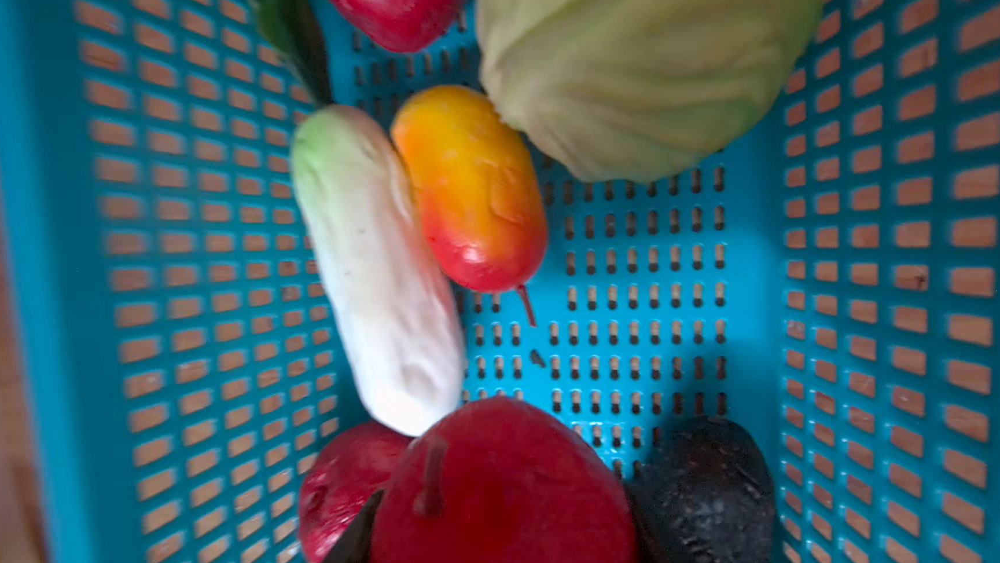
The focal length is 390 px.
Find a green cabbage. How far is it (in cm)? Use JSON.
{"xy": [638, 57], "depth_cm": 9.8}
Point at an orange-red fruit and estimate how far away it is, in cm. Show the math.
Location: (470, 189)
Edges: (414, 206), (533, 169)
Span in the image = sqrt((533 - 414)**2 + (206 - 169)**2) = 125 px
True span ~ 4.8 cm
Depth = focal length * true span / span in the image = 390 * 4.8 / 125 = 15.0 cm
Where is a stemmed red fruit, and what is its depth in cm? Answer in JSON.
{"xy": [501, 526], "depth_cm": 7.3}
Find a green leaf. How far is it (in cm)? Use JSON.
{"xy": [278, 14], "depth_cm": 13.8}
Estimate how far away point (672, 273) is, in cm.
17.2
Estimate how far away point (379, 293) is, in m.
0.150
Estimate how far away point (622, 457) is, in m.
0.183
